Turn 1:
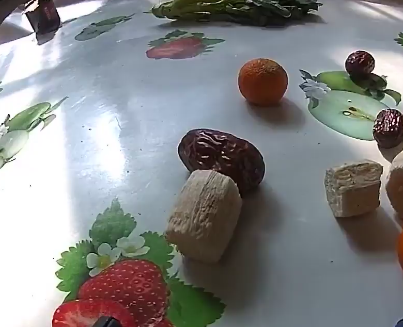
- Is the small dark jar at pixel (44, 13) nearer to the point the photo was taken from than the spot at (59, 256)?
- No.
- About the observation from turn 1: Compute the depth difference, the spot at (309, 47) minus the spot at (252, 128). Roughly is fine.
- Looks like 86 millimetres.
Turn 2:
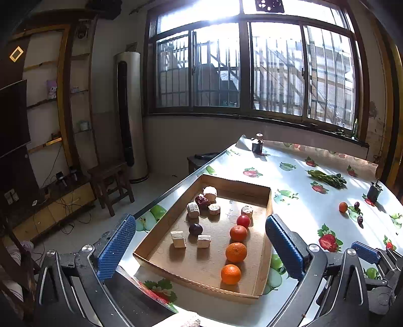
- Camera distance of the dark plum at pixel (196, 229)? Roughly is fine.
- It's roughly 282 millimetres from the lens.
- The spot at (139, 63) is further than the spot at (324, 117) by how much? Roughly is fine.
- Close to 387 millimetres.
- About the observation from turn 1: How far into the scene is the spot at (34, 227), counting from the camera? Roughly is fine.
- Roughly 157 millimetres from the viewpoint.
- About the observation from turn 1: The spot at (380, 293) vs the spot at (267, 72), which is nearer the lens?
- That would be the spot at (380, 293).
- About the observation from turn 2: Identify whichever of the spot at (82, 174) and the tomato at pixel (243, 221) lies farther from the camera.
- That's the spot at (82, 174).
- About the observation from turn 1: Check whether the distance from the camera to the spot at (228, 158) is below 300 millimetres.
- Yes.
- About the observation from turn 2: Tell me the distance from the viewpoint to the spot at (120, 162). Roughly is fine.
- Approximately 1443 millimetres.
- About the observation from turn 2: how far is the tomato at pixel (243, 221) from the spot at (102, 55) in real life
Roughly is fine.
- 2154 millimetres or so.
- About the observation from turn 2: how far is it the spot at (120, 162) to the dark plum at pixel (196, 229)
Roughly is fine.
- About 1431 millimetres.
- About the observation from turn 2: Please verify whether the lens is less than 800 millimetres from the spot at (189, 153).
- No.
